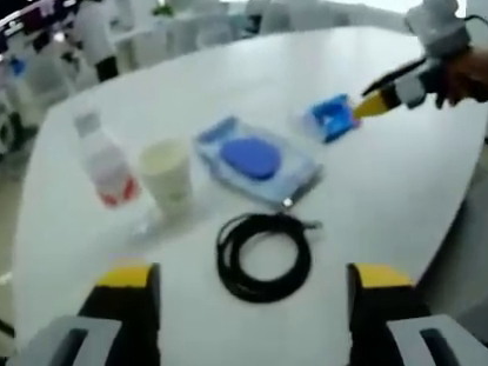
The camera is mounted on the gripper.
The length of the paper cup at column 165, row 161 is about 96 mm.
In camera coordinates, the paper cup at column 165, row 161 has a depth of 289 mm.
